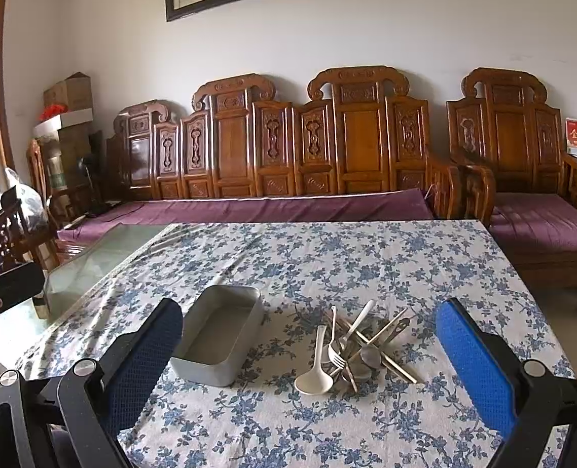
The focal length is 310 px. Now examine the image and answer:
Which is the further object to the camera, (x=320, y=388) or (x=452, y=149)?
(x=452, y=149)

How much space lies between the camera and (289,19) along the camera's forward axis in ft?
4.61

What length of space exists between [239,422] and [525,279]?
1055mm

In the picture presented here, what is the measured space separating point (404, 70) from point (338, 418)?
5.151ft

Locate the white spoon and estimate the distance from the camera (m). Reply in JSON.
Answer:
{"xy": [315, 376], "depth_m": 0.445}

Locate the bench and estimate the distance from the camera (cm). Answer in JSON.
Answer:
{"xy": [269, 209], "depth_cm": 146.7}

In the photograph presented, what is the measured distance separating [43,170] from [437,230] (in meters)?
2.26

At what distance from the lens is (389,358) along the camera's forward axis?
1.475 feet

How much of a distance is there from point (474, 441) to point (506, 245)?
83.3 cm

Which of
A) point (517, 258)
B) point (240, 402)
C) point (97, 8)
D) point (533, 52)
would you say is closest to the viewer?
point (240, 402)

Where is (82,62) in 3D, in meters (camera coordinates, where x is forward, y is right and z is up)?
(1.807, -1.678, 1.325)

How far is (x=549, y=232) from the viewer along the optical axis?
2.781ft

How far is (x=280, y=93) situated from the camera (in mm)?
1595

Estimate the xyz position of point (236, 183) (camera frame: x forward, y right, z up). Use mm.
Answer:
(1730, -295, 284)

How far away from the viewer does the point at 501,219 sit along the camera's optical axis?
0.99 metres

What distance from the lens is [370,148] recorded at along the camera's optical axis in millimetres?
1489

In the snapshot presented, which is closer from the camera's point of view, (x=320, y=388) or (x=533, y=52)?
(x=320, y=388)

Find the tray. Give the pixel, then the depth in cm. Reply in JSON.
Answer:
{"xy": [218, 340], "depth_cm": 55.1}

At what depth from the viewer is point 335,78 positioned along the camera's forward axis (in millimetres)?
1447

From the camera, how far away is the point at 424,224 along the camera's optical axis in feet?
2.90
